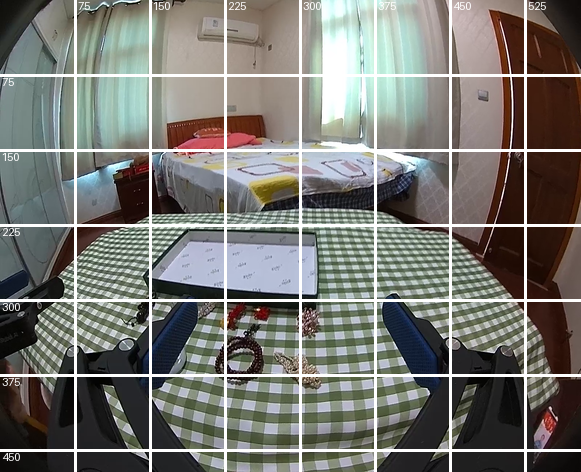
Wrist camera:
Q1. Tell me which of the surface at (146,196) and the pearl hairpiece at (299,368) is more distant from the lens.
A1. the surface at (146,196)

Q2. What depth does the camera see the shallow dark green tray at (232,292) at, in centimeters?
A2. 34.4 cm

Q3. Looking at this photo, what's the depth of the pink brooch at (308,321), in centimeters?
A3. 31.4 cm

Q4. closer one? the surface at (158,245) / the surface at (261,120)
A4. the surface at (158,245)

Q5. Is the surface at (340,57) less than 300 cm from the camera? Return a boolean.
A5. true

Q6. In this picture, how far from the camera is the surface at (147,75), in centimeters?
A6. 163.9 cm

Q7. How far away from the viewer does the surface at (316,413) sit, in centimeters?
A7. 19.3 cm

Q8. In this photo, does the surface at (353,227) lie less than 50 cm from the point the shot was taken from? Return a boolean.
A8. false

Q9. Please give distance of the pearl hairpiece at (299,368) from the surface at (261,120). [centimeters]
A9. 322.2 cm

